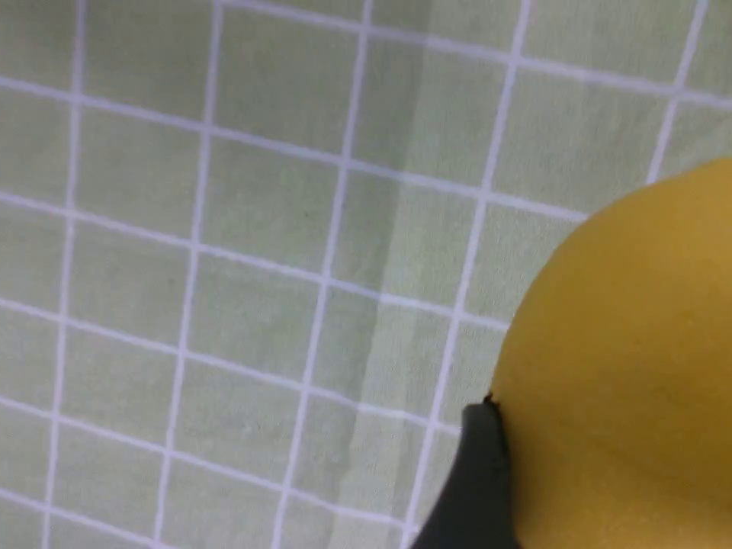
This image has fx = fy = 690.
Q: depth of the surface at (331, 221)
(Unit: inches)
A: 9.4 in
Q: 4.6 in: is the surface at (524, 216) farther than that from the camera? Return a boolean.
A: true
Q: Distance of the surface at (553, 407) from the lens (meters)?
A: 0.096 m
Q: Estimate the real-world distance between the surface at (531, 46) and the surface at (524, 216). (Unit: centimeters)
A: 5.2 cm
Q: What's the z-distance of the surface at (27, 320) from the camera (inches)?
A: 11.0 in
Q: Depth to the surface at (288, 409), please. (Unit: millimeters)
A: 256 mm
